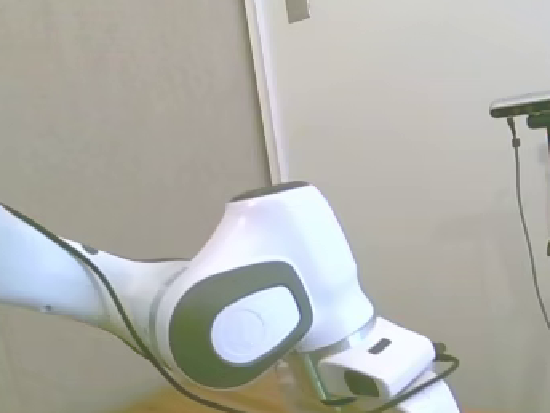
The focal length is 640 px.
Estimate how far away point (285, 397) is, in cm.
63.1
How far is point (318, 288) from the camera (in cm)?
49.9
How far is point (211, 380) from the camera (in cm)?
46.0
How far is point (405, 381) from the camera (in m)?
0.489
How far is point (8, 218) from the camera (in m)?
0.449
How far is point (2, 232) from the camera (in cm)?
43.4
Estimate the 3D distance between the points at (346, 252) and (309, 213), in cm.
4.6
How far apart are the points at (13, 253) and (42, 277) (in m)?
0.034
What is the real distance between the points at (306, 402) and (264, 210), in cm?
21.5
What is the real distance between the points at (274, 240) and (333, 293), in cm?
6.5
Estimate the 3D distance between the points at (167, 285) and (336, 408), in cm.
19.6
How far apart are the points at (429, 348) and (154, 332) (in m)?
0.215
